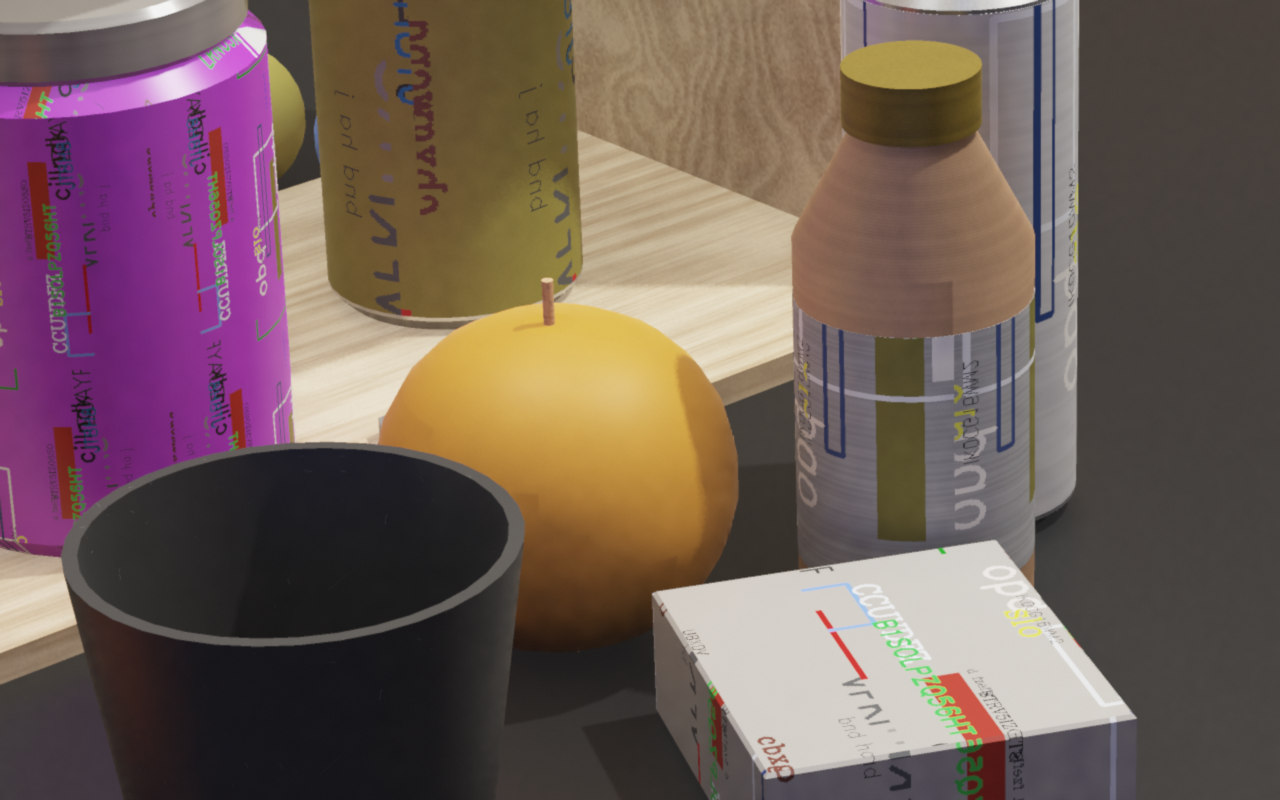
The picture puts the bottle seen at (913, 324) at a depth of 93.2 cm.
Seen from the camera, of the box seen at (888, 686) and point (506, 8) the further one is point (506, 8).
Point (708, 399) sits 95.6 cm from the camera.
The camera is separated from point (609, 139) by 123.6 cm.
